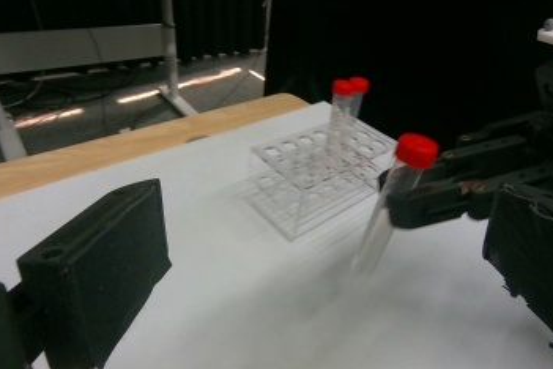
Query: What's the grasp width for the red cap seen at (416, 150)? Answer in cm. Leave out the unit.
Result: 2.0
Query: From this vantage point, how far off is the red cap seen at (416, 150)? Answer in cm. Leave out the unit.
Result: 17.7
